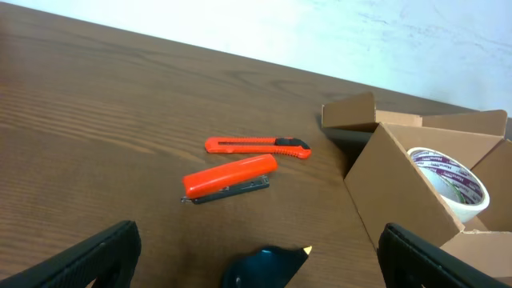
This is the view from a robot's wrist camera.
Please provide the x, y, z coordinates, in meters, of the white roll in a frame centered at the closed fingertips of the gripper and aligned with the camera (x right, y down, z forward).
0.234, 0.017, 0.199

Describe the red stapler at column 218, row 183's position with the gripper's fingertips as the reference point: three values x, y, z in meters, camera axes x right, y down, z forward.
-0.040, 0.006, 0.169

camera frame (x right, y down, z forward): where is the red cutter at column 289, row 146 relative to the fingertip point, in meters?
0.044, -0.031, 0.266

